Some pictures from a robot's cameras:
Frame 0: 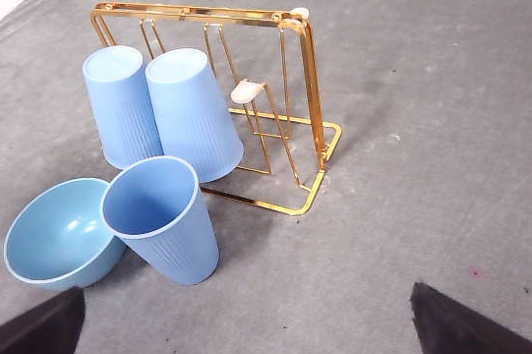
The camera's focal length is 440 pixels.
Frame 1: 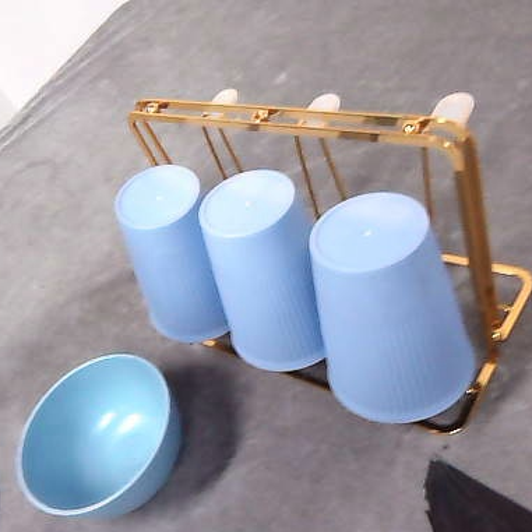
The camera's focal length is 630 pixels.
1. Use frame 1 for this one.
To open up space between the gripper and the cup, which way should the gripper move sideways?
left
